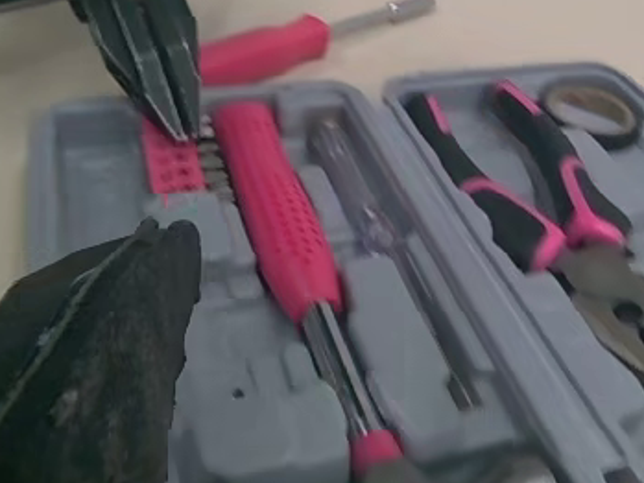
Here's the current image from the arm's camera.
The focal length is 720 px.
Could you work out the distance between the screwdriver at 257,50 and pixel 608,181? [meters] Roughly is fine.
Approximately 0.15 m

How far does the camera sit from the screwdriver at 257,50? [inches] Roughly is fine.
Approximately 12 in

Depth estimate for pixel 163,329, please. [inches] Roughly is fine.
Approximately 4 in

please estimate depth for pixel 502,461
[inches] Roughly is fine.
Approximately 7 in

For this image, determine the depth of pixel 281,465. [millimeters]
Approximately 173 mm

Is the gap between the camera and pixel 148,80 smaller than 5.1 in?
Nope

